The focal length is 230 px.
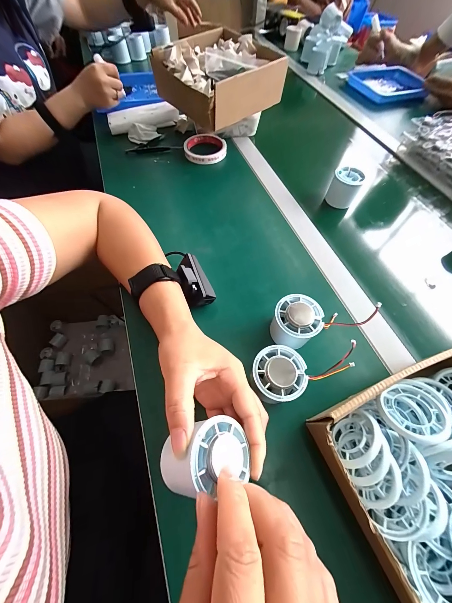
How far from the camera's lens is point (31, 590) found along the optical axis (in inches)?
5.85

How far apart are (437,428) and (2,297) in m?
0.422

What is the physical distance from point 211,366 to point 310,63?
1032 mm

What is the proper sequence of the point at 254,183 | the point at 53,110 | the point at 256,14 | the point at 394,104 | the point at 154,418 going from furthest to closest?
the point at 256,14 → the point at 394,104 → the point at 53,110 → the point at 254,183 → the point at 154,418

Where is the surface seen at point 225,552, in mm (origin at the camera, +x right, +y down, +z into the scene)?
(0, 114, 105)

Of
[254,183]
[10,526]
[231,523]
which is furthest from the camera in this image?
[254,183]

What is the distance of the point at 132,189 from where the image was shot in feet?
1.476

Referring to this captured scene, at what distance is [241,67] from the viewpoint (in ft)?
1.336

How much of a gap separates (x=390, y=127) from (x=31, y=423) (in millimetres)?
1082

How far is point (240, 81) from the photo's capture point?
387 mm

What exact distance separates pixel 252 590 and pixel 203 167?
569mm

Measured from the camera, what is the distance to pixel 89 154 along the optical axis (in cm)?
58.4

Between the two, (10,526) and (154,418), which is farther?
(154,418)

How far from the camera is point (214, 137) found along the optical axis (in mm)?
515

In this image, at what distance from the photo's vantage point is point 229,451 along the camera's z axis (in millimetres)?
170

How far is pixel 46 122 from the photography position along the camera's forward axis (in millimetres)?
519

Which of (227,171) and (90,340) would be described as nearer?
(227,171)

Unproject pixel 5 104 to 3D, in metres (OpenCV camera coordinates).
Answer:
(-0.456, -0.407, 0.477)

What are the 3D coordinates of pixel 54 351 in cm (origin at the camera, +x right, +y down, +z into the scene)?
(-71.6, 21.0, 96.0)

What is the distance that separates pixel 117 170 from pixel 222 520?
60.1cm

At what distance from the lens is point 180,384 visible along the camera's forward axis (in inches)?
7.12

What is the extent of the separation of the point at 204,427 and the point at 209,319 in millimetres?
167

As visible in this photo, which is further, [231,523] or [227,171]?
[227,171]
